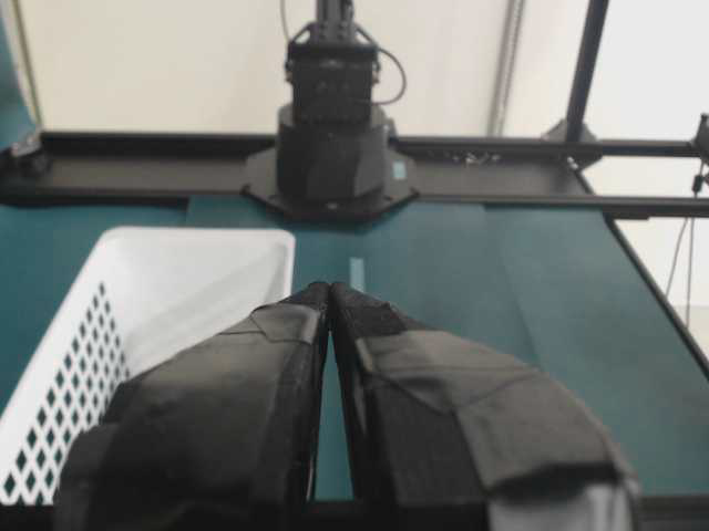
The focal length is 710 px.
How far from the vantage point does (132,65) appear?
3.876 ft

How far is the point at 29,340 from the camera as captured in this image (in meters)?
0.56

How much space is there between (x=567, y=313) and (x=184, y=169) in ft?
1.48

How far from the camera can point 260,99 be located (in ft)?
3.98

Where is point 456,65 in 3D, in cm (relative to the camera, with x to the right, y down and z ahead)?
(19.8, -33.7, 122.2)

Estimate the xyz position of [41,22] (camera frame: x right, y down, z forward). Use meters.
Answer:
(-0.492, -0.386, 1.140)

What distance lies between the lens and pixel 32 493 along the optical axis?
0.37 meters

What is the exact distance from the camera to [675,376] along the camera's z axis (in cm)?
54.5

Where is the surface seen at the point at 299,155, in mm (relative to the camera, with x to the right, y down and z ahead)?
(-43, -103, 696)

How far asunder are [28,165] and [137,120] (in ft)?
1.48

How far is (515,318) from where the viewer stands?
594 millimetres

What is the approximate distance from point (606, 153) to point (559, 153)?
5.6 centimetres

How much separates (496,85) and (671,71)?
30.8cm

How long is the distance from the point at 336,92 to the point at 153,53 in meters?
0.61

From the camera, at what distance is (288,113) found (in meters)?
0.71

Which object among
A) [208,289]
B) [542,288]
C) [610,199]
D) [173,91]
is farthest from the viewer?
[173,91]

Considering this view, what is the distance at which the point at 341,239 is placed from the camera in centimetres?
69.9

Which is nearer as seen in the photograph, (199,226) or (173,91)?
(199,226)

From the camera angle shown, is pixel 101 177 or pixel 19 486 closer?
pixel 19 486

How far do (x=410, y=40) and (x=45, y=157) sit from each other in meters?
0.65

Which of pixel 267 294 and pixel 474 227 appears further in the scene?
pixel 474 227

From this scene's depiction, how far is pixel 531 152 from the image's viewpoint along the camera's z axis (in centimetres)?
84.9

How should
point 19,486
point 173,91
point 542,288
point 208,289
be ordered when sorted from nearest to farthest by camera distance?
point 19,486 < point 208,289 < point 542,288 < point 173,91
